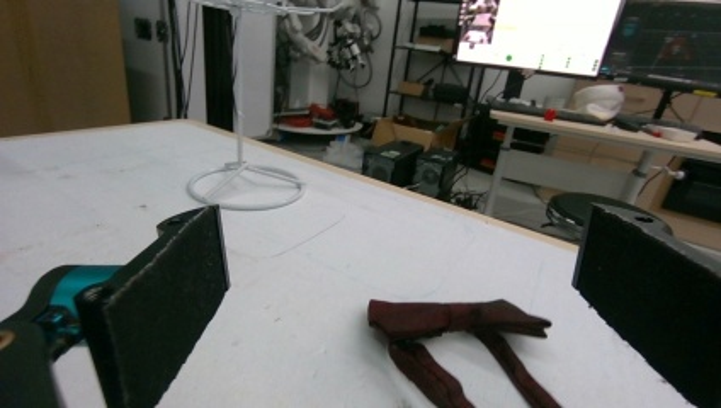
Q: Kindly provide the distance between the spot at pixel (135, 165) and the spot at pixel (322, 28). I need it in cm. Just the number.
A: 262
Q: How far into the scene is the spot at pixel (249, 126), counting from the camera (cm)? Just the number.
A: 244
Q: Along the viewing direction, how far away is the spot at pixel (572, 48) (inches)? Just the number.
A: 58
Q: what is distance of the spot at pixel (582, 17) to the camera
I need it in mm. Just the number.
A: 1433
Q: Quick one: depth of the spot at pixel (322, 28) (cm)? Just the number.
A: 277
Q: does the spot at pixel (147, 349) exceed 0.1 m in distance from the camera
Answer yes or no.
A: No
